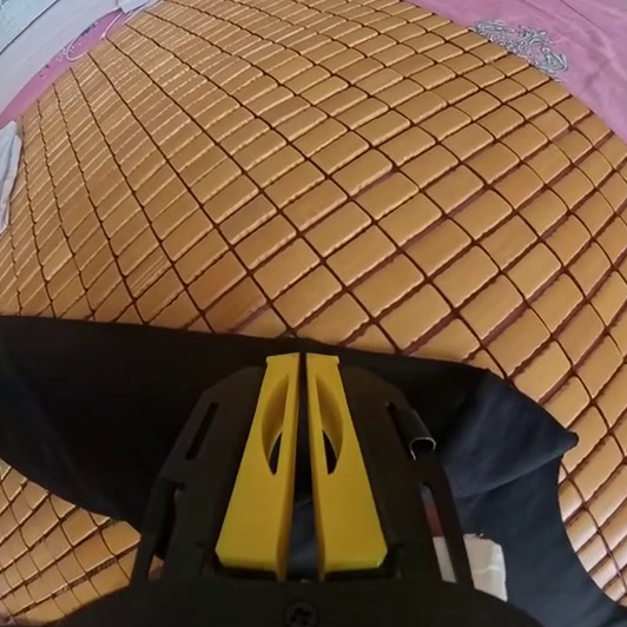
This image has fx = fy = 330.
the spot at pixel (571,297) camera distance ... 18 centimetres.
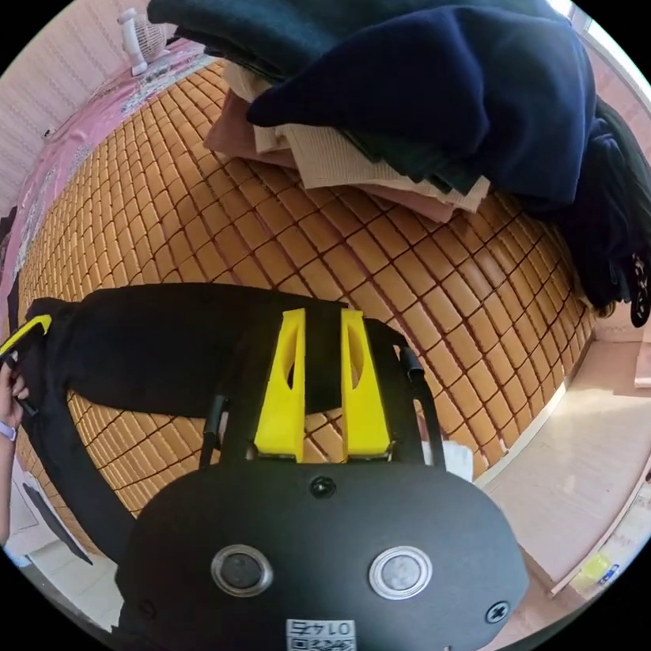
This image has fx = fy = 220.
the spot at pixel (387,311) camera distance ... 18 centimetres.
